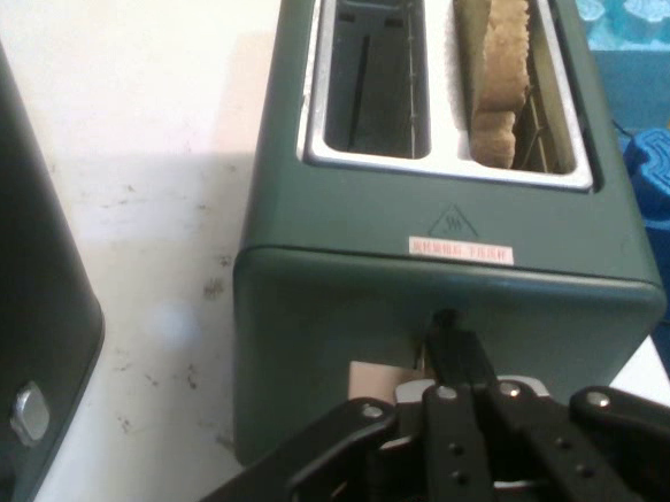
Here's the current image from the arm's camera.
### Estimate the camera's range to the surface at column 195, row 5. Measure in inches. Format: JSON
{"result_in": 21.2}

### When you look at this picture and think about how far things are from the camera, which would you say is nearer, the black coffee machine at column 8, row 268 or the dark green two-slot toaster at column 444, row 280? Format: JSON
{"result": "dark green two-slot toaster"}

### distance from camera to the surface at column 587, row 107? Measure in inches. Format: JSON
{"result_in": 9.8}

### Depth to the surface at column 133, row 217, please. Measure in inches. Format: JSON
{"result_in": 15.7}

